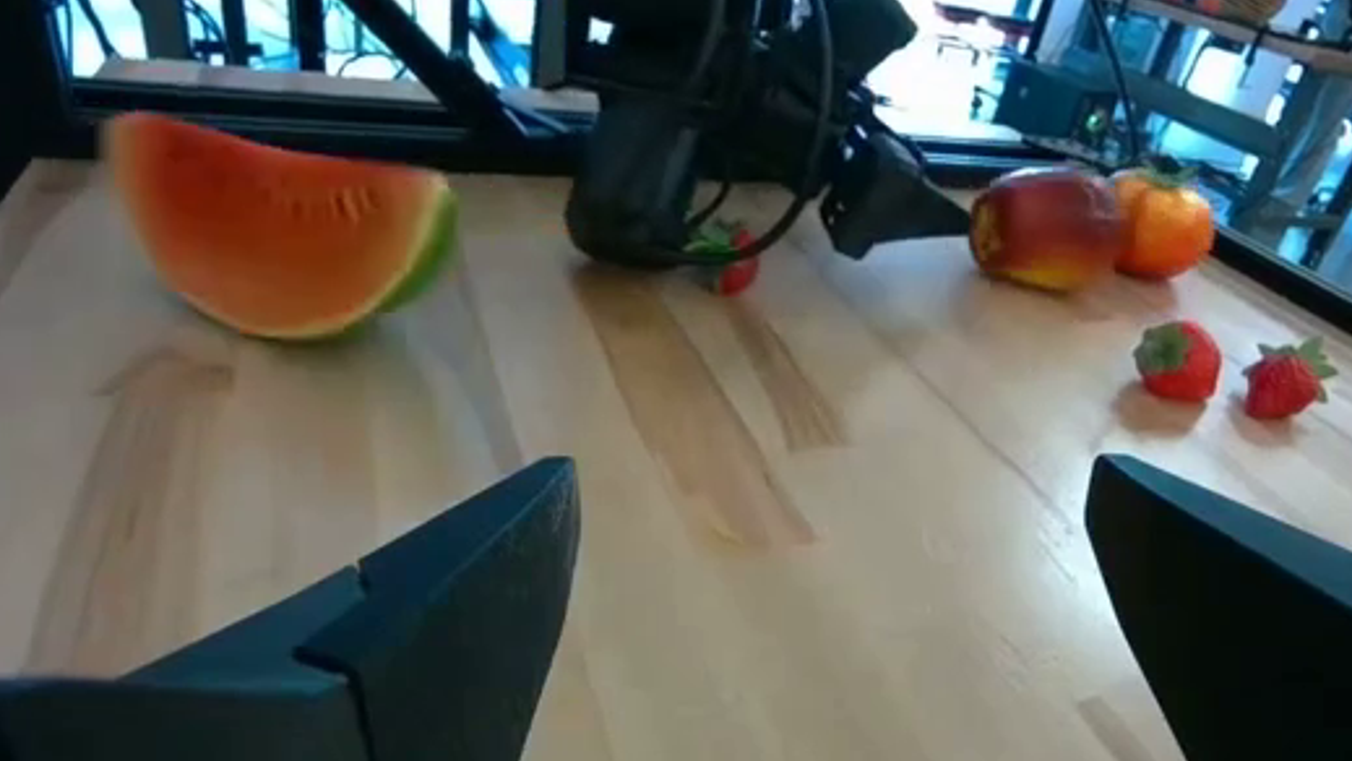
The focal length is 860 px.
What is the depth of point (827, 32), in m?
0.413
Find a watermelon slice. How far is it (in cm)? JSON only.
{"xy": [290, 225], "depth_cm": 30.0}
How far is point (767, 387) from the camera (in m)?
0.365
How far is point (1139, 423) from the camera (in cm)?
40.0
